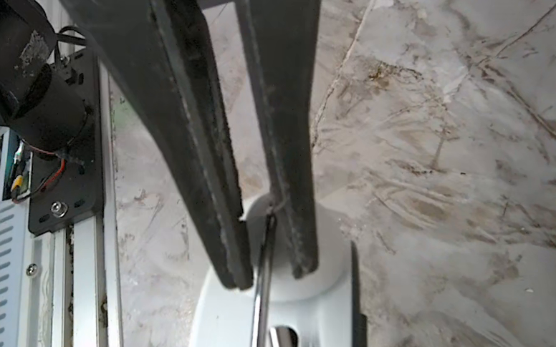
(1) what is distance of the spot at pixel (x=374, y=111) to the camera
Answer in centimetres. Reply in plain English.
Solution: I'd estimate 38.3 cm.
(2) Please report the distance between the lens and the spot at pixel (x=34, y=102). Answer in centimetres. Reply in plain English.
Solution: About 40.2 cm from the camera.
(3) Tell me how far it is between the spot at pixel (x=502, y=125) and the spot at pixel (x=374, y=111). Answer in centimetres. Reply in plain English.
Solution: I get 9.1 cm.
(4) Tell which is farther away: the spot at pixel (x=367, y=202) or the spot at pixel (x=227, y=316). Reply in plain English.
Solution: The spot at pixel (x=367, y=202) is farther.
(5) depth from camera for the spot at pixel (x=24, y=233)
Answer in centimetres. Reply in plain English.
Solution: 42.3 cm, roughly.
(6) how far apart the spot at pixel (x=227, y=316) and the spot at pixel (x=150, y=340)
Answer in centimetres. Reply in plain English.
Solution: Best guess: 24.8 cm.
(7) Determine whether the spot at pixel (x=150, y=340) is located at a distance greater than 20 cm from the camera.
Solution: Yes
